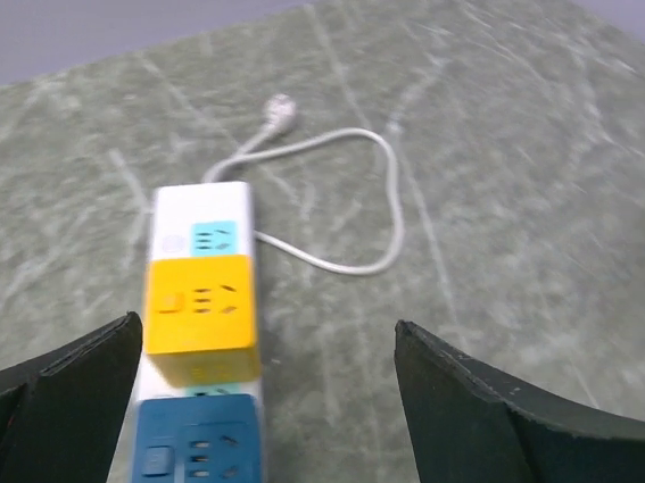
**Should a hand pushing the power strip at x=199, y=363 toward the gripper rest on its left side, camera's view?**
yes

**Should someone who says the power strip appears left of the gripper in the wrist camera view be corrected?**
no

